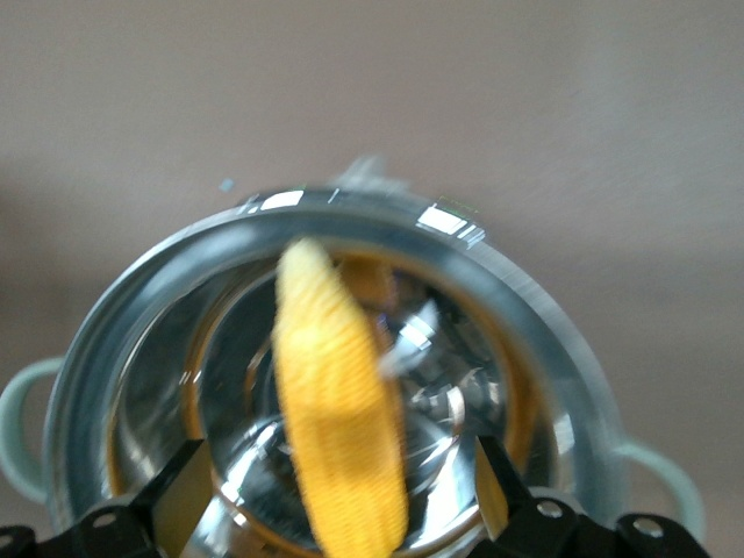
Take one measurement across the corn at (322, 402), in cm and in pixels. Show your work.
Physical size ≈ 5.0 cm
Opposite edges: (283, 411), (388, 389)
Size in the image = √((388 - 283)² + (411 - 389)²) = 107 px
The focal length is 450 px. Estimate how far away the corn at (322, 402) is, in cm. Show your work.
Depth = focal length × physical size / size in the image = 450 × 5.0 / 107 = 21.0 cm
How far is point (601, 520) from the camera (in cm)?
18.8
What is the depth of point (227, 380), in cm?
24.9
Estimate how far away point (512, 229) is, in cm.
28.8
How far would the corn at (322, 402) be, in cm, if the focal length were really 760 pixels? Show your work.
Depth = focal length × physical size / size in the image = 760 × 5.0 / 107 = 35.5 cm
